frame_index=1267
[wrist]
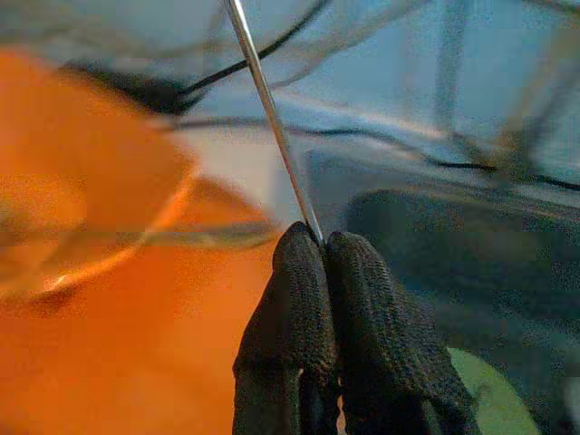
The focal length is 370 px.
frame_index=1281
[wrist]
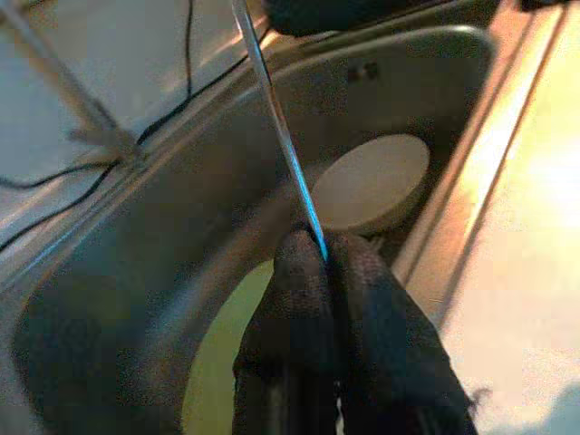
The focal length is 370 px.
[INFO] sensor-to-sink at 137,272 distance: 43.9 centimeters.
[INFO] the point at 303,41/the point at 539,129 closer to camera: The point at 539,129.
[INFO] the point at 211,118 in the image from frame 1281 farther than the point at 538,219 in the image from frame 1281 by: 34.3 centimeters.
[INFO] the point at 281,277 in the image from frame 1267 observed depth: 7.3 centimeters.
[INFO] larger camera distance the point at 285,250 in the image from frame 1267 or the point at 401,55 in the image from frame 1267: The point at 401,55 in the image from frame 1267.
